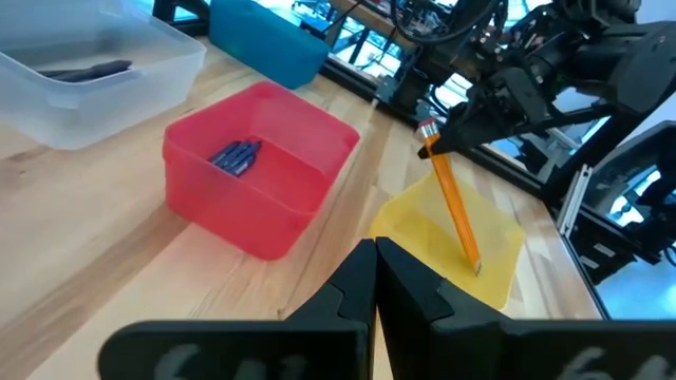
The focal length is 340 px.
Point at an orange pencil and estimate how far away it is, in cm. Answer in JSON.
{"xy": [428, 127], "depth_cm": 37.4}
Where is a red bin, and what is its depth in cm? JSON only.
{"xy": [257, 209], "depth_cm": 25.0}
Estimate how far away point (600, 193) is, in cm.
196.9
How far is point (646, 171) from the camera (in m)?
1.860
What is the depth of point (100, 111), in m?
0.276
